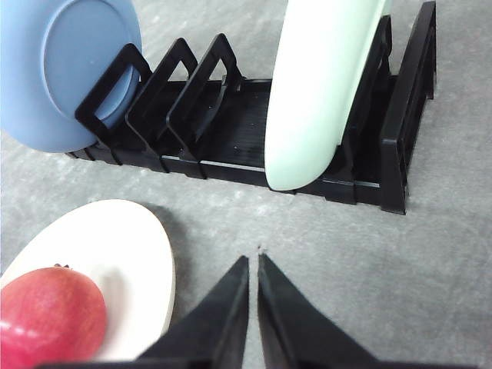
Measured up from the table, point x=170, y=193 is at 0.0 cm.
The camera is 23.1 cm above the table.
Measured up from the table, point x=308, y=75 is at 14.0 cm.
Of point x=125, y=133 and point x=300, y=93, point x=300, y=93 is higher.
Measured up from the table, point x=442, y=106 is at 0.0 cm.
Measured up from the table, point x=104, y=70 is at 7.7 cm.
